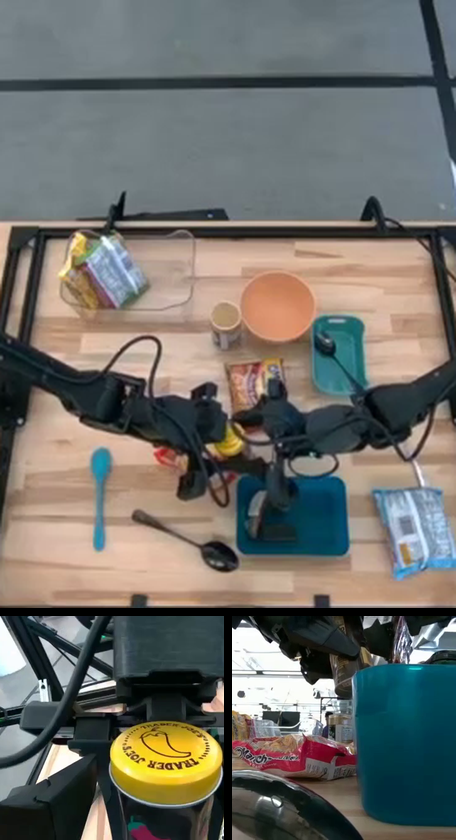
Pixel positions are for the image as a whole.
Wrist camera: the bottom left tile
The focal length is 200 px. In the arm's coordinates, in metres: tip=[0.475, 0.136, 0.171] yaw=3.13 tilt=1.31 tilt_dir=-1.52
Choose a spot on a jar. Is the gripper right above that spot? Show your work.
Jar: pixel (165, 771)
Where the gripper would land: (155, 763)
Error right in the picture ≈ 0.005 m
Error up in the picture ≈ -0.028 m
Picture right, in the arm's axes = (cos(yaw), sin(yaw)) = (cos(3.13), sin(3.13)) = (-1.000, 0.012)
Picture up, in the arm's axes = (-sin(yaw), cos(yaw)) = (-0.012, -1.000)
Move = error right × picture right + error up × picture up = 0.005 × (-1.000, 0.012) + (-0.028) × (-0.012, -1.000) = (-0.005, 0.028) m
Target = tip + move = (0.475, 0.136) + (-0.005, 0.028) = (0.470, 0.164) m
Length of the move = √((-0.005)² + 0.028²) = 0.028 m
Lined up (within 0.02 m)? 0.028 ≥ 0.02, so no
